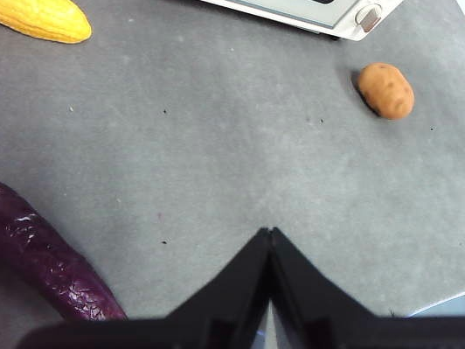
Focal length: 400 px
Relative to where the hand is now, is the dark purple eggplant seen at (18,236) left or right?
I'd say left.
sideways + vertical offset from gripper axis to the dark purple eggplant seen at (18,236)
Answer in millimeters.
To center the dark purple eggplant seen at (18,236) on the tool axis, the gripper moves 158 mm left and 62 mm down.
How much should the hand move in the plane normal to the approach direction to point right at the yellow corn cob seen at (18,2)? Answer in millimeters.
In the gripper's own frame, pointing the fingers straight at the yellow corn cob seen at (18,2) calls for a shift of 209 mm left and 79 mm up.
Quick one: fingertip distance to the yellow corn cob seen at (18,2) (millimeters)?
The fingertips are 336 mm from the yellow corn cob seen at (18,2).
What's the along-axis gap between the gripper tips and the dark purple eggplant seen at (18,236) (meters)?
0.114 m forward.
